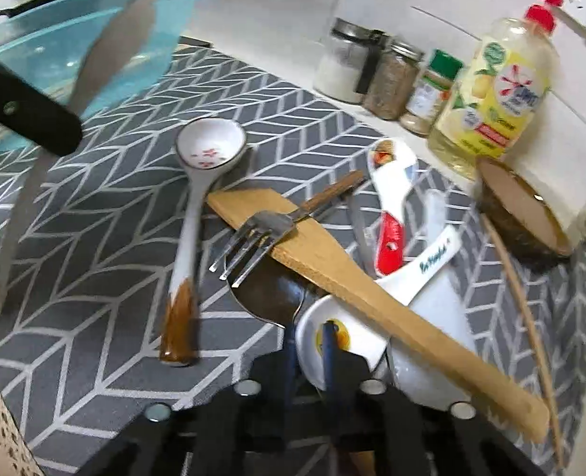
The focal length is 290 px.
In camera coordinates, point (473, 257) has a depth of 201 mm.
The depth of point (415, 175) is 252 mm.
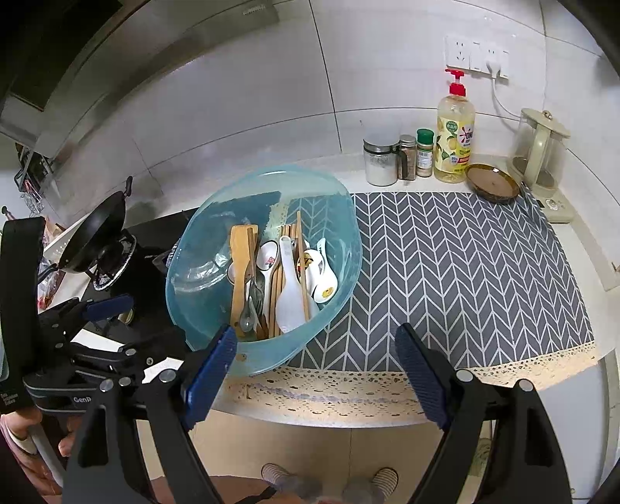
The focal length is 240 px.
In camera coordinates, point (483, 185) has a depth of 435 mm.
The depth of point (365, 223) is 436 mm.
